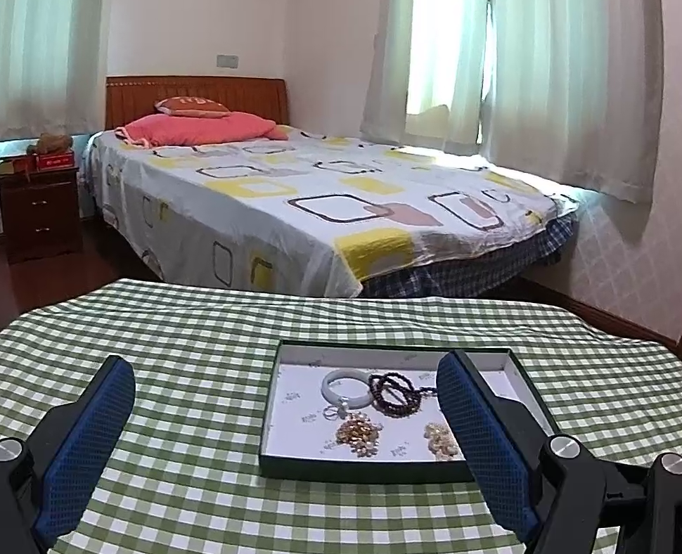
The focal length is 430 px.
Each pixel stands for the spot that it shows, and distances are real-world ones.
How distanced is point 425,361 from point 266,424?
0.829 ft

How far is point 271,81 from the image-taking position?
2.902 m

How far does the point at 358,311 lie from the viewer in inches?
29.90

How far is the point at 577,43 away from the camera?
1462mm

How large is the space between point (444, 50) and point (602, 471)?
2283 mm

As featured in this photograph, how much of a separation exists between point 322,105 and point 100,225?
168.7 cm

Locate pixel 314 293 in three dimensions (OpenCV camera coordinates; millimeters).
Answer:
(-53, 33, 870)

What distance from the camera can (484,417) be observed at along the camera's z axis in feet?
0.310

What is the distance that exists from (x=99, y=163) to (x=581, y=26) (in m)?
2.412

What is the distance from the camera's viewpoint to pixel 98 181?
1.930 meters

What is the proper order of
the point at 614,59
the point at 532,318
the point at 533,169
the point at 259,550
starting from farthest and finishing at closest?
the point at 533,169
the point at 614,59
the point at 532,318
the point at 259,550

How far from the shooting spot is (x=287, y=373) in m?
0.551

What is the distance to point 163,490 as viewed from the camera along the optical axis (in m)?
0.351

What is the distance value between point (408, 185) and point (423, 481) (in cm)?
119.8

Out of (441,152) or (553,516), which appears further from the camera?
(441,152)

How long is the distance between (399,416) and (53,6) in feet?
8.548

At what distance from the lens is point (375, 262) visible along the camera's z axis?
89.8 cm

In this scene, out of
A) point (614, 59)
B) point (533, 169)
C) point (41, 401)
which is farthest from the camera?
point (533, 169)

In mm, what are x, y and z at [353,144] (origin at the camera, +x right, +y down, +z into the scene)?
(82, -773, 2451)

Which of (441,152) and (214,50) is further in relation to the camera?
(214,50)

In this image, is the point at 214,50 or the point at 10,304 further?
the point at 214,50

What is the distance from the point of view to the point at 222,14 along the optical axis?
2500 millimetres

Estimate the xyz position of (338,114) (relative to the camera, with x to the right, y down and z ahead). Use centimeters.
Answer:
(0.0, -106.8, 272.0)
